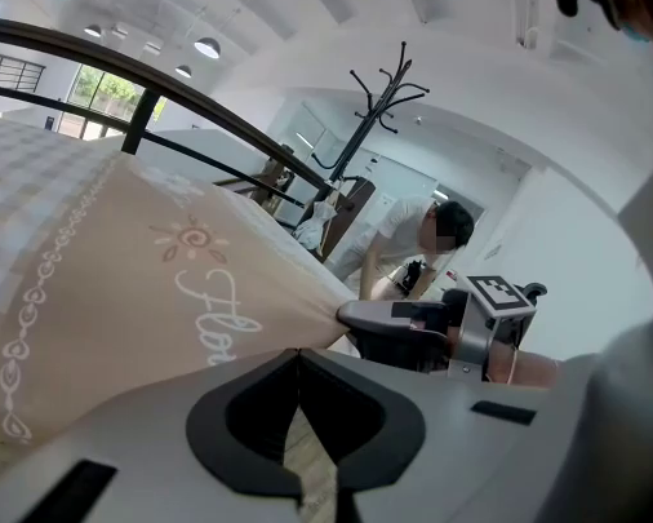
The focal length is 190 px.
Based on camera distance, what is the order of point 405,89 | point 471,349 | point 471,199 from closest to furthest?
point 471,349, point 405,89, point 471,199

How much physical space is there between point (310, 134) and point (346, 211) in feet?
9.928

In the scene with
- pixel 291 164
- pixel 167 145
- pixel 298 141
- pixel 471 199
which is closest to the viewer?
pixel 167 145

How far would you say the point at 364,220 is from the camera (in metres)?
3.927

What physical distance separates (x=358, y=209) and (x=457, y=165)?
2550 mm

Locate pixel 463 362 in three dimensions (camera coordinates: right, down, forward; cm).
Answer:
(11.0, 7.8, 13.2)

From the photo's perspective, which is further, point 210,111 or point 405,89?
point 405,89

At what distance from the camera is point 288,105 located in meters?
3.008

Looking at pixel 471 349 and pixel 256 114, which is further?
pixel 256 114

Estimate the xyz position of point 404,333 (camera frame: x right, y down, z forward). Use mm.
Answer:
(71, 64, 168)

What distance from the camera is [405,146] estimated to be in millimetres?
3390

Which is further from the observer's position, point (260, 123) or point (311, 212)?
point (260, 123)

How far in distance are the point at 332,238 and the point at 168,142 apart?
1.546 metres

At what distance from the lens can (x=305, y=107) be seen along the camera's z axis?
3294 millimetres

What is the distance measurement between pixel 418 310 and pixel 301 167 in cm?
110.6

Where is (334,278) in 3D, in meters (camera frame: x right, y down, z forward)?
(0.023, 0.044, 0.518)

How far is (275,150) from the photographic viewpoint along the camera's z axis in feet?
2.965

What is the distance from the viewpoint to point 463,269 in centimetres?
283.8

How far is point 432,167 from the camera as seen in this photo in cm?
318.2

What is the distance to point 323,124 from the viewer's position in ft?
12.468

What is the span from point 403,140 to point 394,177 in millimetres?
762

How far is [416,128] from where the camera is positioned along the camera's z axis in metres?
3.185

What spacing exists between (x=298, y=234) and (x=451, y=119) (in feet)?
6.234
